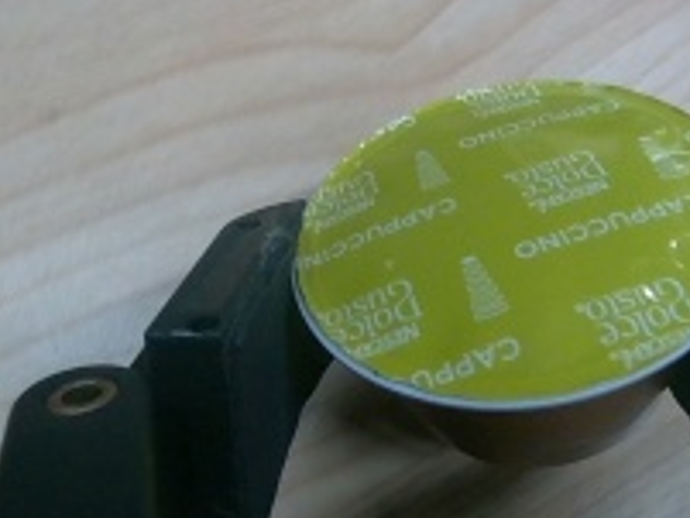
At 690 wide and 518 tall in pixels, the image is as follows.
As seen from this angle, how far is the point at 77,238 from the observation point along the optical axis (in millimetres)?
134

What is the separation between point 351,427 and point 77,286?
52 mm

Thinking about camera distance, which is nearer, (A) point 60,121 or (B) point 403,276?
(B) point 403,276

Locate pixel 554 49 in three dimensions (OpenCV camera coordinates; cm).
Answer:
(4.3, -4.2, 14.6)

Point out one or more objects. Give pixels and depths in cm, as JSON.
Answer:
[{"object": "coffee capsule", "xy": [526, 245], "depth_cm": 7.6}]

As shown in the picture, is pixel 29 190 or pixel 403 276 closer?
pixel 403 276

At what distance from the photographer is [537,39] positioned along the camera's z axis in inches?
5.81

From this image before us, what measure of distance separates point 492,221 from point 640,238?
1.5cm

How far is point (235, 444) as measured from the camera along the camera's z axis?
2.96 inches

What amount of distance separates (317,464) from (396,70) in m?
0.08

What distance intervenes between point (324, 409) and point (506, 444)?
4.7 cm

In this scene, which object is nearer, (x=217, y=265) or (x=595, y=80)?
(x=217, y=265)

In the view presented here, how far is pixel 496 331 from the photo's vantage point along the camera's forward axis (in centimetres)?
7.2

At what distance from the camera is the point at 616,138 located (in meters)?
0.08

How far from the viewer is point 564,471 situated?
11.5 centimetres

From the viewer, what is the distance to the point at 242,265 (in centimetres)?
8.5

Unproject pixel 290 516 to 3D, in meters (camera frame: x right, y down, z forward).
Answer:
(-0.008, 0.039, 0.114)

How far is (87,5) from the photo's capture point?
6.08 inches
